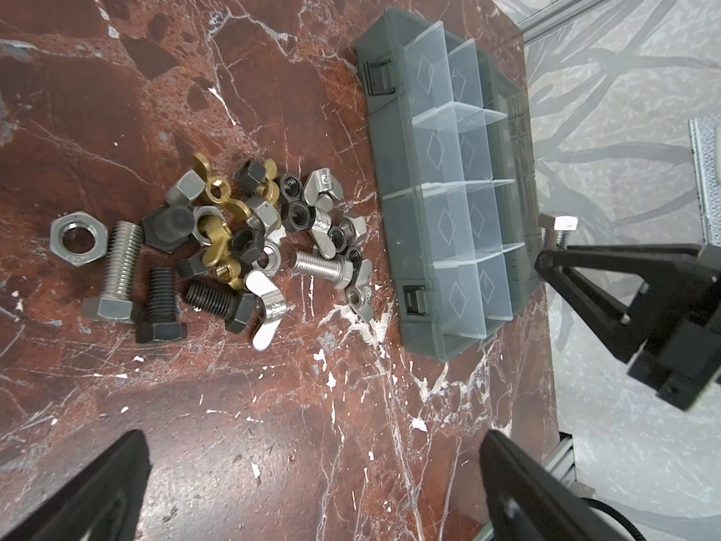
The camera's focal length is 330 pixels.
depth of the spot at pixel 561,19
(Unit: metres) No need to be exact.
0.65
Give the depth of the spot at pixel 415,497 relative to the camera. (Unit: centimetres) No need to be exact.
35
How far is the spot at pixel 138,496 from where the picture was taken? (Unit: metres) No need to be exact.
0.08
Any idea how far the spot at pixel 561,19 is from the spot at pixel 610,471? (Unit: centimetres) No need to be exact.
76
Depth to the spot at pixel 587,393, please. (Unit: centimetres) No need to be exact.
66
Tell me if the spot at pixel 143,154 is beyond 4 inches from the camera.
Yes.
